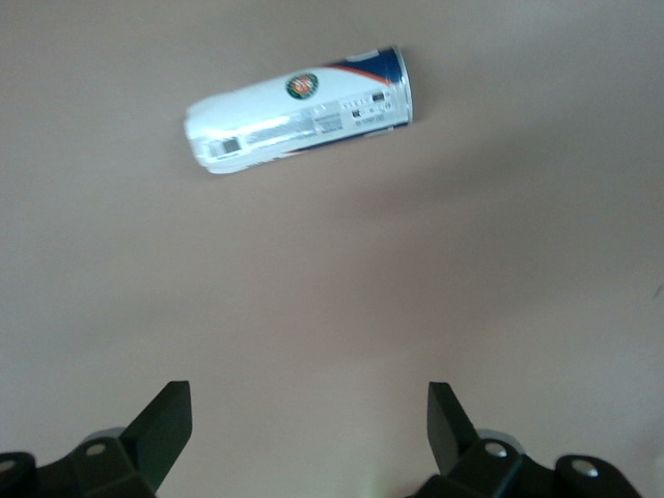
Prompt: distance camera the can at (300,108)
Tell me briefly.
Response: The can at (300,108) sits 35.9 centimeters from the camera.

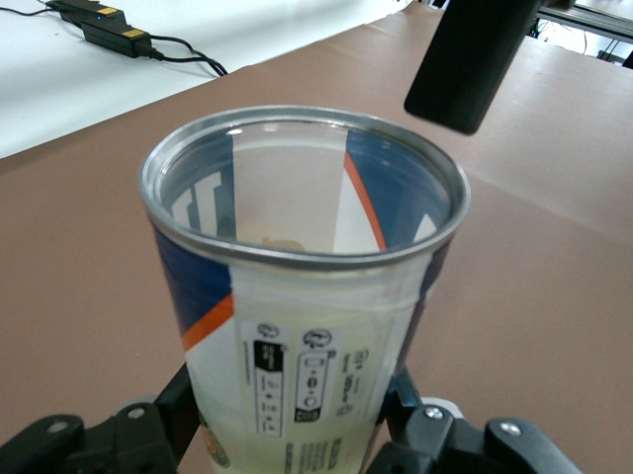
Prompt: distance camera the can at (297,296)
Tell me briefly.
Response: The can at (297,296) sits 8.2 centimeters from the camera.

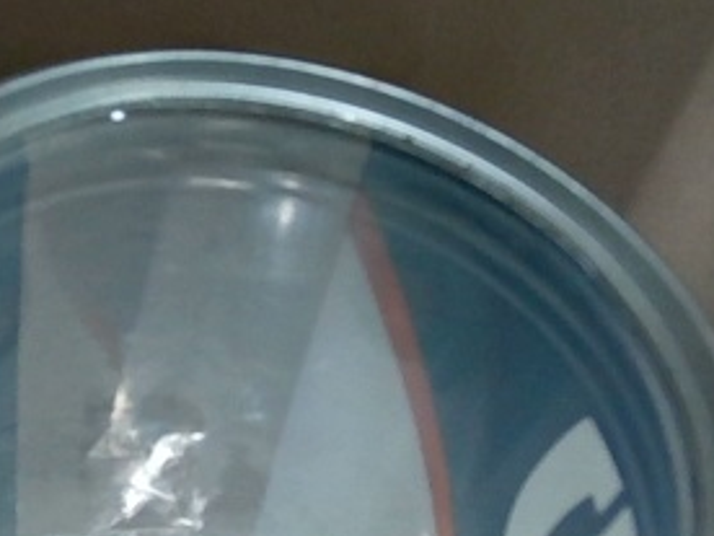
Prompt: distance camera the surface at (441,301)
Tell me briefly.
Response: The surface at (441,301) sits 12.9 centimeters from the camera.

